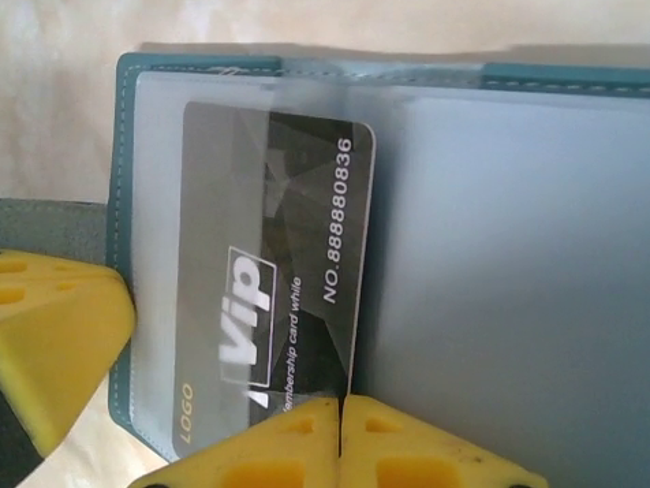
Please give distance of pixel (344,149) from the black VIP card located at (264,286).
about 3.3 cm
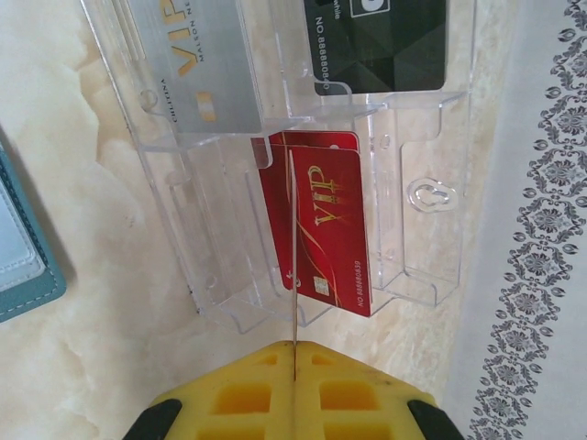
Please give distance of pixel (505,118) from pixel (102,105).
about 45.4 cm
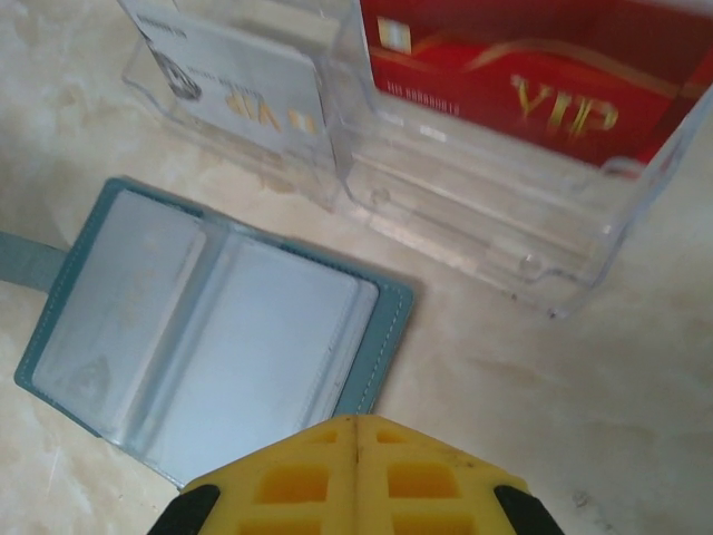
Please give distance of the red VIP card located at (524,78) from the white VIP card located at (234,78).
about 10.0 cm
